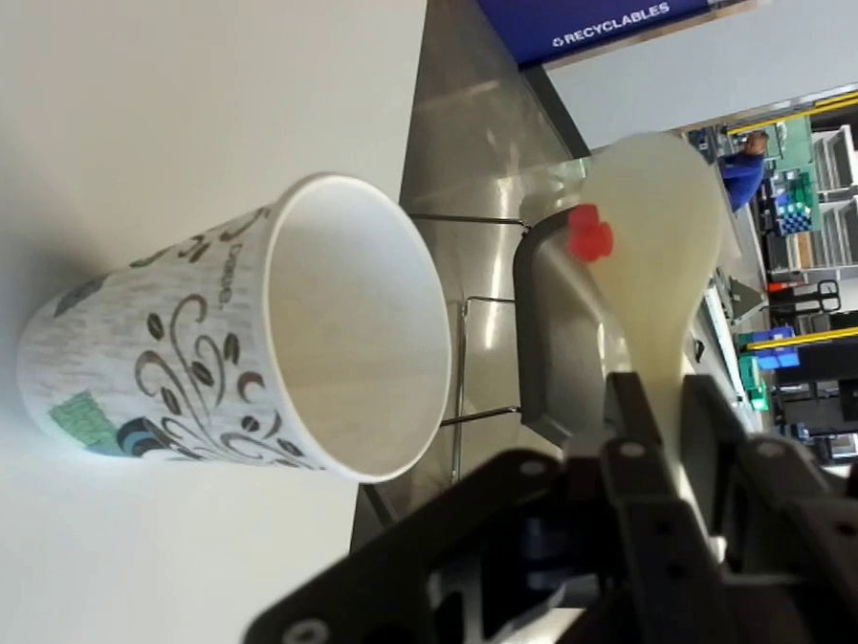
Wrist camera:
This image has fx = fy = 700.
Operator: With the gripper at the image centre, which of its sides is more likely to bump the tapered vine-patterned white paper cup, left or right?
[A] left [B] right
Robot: [A] left
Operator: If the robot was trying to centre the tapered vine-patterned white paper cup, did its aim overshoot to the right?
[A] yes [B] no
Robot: [A] yes
